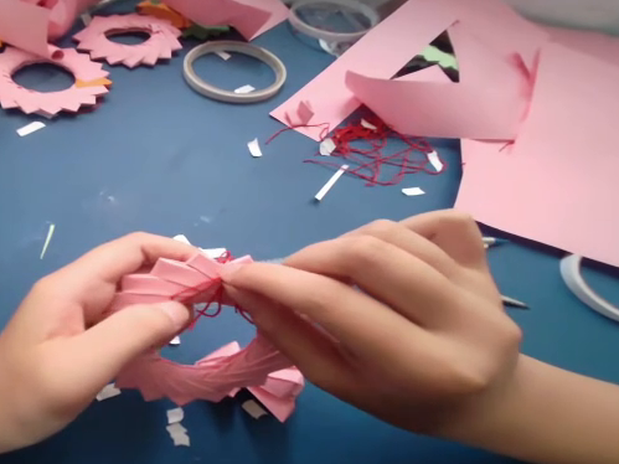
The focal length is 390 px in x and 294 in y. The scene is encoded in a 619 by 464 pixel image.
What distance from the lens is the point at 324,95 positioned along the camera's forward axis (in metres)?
0.365

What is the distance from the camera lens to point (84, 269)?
0.125 meters

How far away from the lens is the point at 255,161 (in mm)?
306

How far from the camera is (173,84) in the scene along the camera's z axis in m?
0.317

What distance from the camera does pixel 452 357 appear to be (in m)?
0.121

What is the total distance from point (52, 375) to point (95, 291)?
0.043 m

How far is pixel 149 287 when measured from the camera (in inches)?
5.57

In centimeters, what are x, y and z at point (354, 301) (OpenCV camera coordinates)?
(1.1, 2.7, 12.0)

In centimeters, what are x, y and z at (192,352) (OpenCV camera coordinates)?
(-6.6, 9.5, 21.6)

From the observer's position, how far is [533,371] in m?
0.184

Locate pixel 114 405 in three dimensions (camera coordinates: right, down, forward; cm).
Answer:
(-9.9, 12.4, 17.9)

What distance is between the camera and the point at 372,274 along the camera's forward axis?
4.87 inches

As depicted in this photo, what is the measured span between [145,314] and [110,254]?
37 millimetres

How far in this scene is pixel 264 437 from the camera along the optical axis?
0.690 feet

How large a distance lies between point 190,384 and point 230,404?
59 mm
